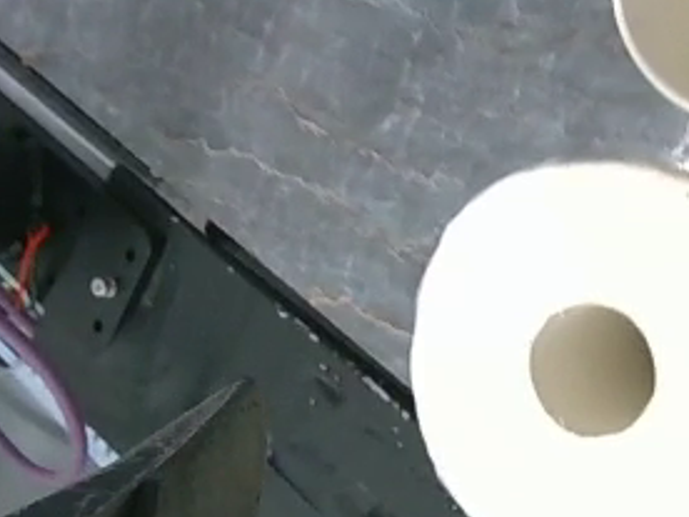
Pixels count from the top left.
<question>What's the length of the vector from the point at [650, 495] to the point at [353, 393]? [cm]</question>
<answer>19.1</answer>
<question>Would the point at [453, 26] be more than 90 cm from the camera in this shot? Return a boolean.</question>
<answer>False</answer>
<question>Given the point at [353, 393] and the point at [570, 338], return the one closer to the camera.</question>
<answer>point at [570, 338]</answer>
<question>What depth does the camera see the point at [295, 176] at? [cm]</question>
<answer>43.1</answer>
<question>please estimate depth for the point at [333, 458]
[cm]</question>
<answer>41.6</answer>
